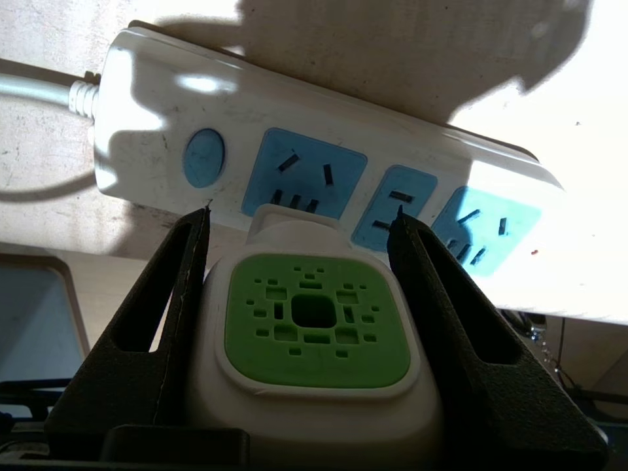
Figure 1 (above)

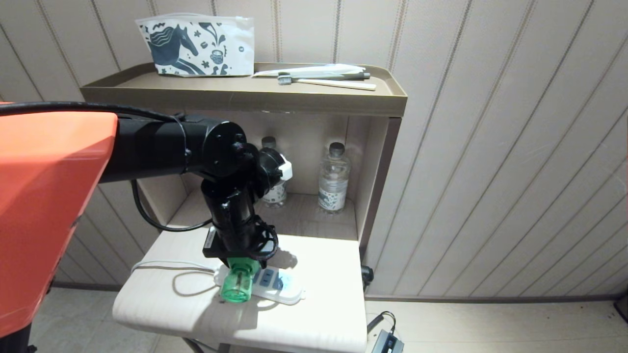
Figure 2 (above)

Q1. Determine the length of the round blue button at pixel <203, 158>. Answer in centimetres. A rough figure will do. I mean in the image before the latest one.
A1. 2 cm

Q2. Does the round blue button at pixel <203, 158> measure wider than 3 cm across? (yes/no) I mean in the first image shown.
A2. no

